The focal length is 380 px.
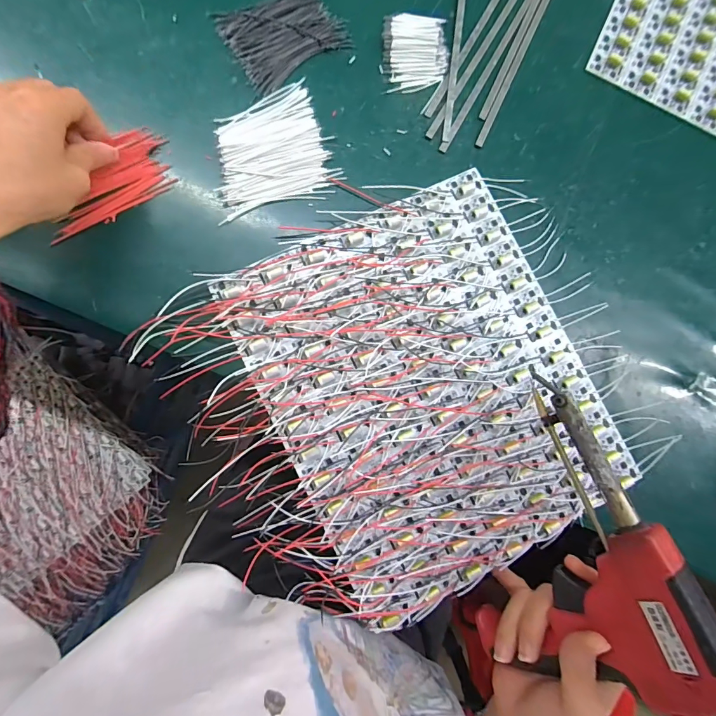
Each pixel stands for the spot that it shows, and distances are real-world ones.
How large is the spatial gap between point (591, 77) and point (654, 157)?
95 mm

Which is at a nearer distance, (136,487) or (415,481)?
(415,481)

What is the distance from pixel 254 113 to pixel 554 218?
0.268 meters

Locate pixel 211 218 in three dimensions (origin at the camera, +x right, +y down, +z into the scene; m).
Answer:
(-0.116, -0.110, 0.301)

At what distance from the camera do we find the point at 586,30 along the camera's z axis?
0.359 m

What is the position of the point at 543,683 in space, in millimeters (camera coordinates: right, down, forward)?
(119, 209, 243)

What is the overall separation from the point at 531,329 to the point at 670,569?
178 millimetres

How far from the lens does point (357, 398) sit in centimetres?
29.0

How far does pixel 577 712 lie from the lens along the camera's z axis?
220mm

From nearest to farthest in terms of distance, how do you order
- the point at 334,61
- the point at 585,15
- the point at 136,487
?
the point at 334,61 < the point at 585,15 < the point at 136,487

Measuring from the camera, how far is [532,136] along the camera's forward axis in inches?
13.37

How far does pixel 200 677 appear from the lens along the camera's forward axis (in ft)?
0.664

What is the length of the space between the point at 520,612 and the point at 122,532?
532 mm

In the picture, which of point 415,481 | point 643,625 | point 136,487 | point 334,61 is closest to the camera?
point 643,625

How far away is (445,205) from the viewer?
1.044 feet

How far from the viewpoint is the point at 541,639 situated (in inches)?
9.69

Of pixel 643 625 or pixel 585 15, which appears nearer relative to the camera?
pixel 643 625

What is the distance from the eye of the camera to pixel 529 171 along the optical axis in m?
0.335

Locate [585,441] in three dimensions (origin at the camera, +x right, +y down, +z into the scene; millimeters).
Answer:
(144, 53, 240)

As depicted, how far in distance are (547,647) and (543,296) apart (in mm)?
252

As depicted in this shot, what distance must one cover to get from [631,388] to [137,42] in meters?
0.495

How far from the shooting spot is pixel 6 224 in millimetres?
219

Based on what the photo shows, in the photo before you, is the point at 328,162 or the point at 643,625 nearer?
the point at 643,625
